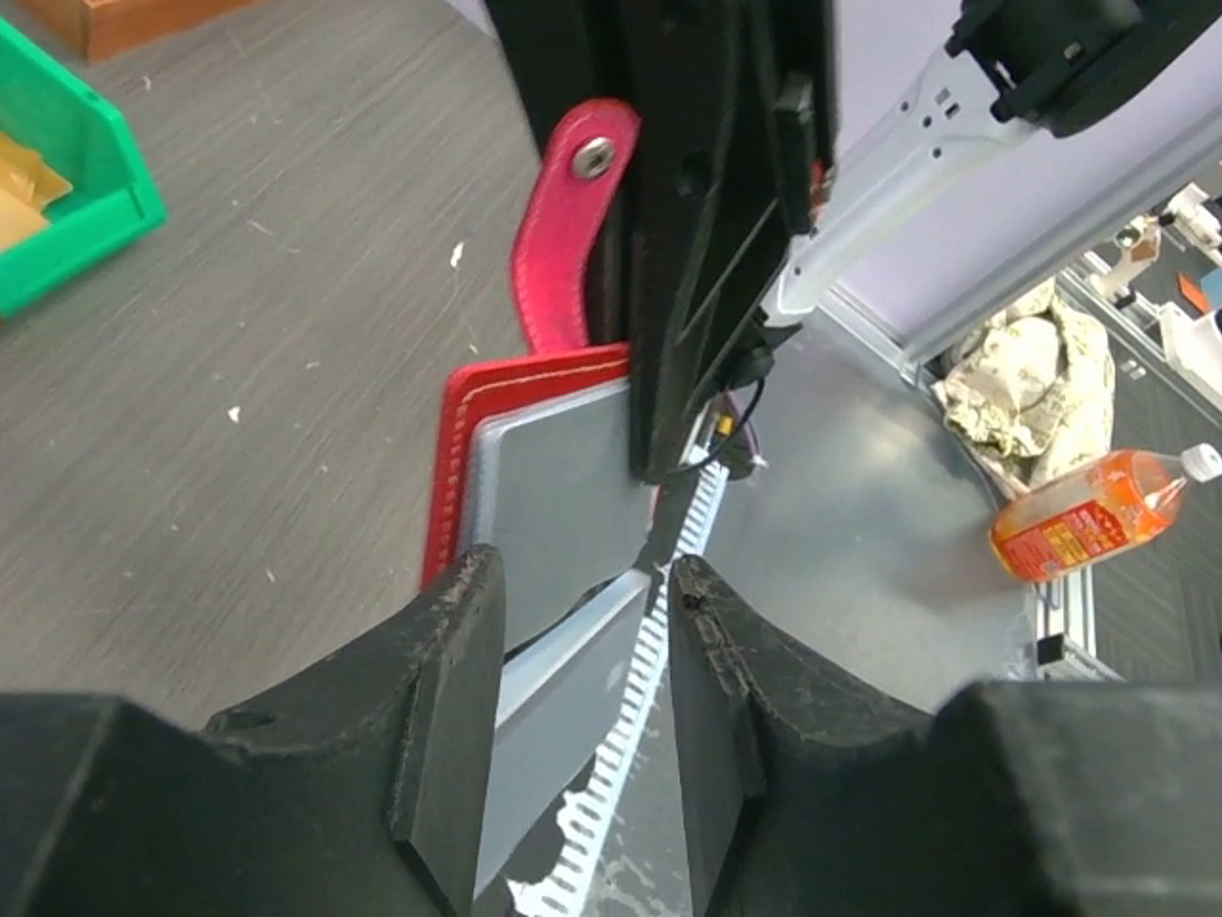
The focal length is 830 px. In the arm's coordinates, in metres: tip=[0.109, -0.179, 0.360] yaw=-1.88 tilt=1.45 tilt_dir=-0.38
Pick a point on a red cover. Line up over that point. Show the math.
Red cover: pixel (497, 386)
Going straight down, the gripper lands at: (253, 826)
Offset right in the image ≈ -0.020 m, after correcting for the viewing angle (in raw pixels, the point is right of the landing spot)
Offset up in the image ≈ 0.030 m
Image right, in the arm's axes = (cos(yaw), sin(yaw)) = (cos(-1.88), sin(-1.88)) = (-0.304, -0.953)
Image up, in the arm's axes = (-sin(yaw), cos(yaw)) = (0.953, -0.304)
Move = offset right * image right + offset up * image up = -0.020 * (-0.304, -0.953) + 0.030 * (0.953, -0.304) = (0.035, 0.010) m
Goal = tip + move = (0.109, -0.179) + (0.035, 0.010) = (0.144, -0.169) m
Distance to move = sqrt(0.035^2 + 0.010^2) = 0.036 m
Lined up to begin with (within 0.02 m)? 0.036 >= 0.02, so no
